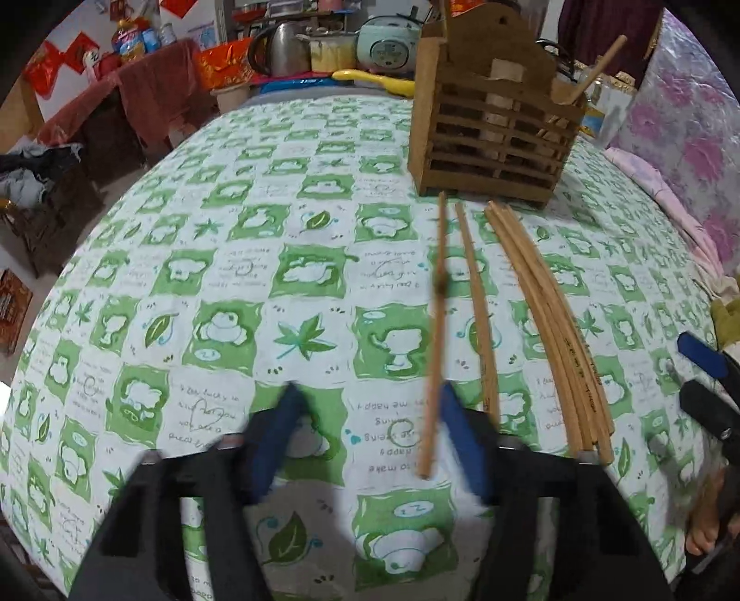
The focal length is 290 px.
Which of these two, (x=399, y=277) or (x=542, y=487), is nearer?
(x=542, y=487)

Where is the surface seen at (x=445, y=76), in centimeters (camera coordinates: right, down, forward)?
(5.2, -16.7, 14.2)

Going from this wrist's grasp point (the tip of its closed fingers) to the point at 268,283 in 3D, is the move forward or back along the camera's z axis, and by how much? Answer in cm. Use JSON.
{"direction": "forward", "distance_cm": 2.8}

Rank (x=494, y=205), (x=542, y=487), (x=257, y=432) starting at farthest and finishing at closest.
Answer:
(x=494, y=205) > (x=257, y=432) > (x=542, y=487)

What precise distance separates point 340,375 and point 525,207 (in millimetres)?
234

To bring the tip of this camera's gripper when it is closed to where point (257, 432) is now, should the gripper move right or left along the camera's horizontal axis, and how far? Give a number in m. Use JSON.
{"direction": "left", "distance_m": 0.035}

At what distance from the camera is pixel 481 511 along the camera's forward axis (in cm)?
9.4

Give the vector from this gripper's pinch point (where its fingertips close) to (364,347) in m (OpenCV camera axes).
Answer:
(-0.003, -0.019, 0.008)

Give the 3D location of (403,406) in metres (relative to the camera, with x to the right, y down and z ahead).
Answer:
(0.014, 0.041, 0.122)

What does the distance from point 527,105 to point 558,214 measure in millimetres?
124

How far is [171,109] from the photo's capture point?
104.3 cm

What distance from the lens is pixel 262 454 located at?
2.84 inches

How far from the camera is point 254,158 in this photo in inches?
10.16

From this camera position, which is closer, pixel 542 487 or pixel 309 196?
pixel 542 487

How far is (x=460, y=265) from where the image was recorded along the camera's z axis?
0.177 m

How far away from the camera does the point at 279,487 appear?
9.6 centimetres

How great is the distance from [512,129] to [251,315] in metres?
0.236

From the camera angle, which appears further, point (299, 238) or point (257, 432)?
point (299, 238)

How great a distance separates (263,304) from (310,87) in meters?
0.752

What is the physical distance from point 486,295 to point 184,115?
2121 mm

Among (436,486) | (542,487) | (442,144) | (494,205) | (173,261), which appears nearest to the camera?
(542,487)

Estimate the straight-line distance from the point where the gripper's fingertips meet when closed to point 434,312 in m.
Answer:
0.055

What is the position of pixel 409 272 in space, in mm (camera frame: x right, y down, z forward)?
(23, -26, 169)

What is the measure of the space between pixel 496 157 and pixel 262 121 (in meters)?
0.359

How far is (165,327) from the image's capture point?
0.135 meters

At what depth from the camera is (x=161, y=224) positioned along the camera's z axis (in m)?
0.191

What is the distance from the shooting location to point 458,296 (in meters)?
0.162
